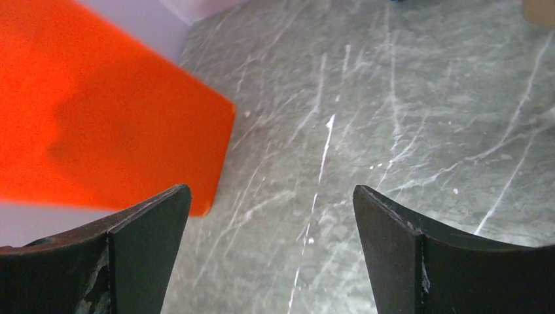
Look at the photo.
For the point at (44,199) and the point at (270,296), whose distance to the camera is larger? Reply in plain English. The point at (270,296) is more distant.
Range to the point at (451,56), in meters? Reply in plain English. Its depth is about 0.327m.
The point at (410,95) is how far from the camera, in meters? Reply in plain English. 0.344m, roughly.
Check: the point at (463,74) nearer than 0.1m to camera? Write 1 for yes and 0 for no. 0
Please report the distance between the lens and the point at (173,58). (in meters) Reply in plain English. The point at (173,58) sits about 0.764m away.
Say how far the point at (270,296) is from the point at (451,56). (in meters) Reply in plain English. That's roughly 0.377m.
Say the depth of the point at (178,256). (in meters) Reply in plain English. About 0.526m.
